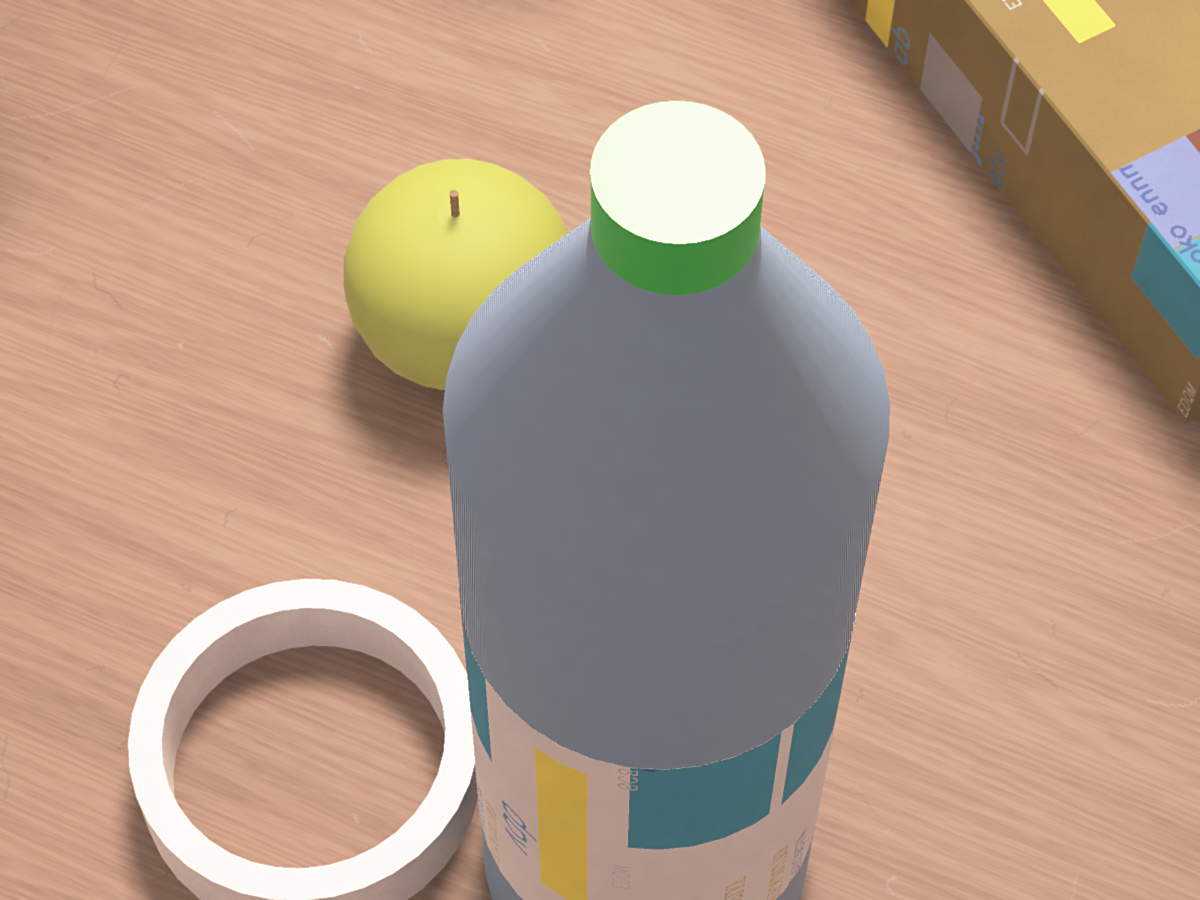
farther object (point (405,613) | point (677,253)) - point (405,613)
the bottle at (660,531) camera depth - 50.2 cm
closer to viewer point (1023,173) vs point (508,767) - point (508,767)
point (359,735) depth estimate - 75.0 cm
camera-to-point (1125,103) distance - 78.6 cm
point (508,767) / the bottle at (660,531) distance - 13.1 cm
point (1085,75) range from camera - 79.1 cm
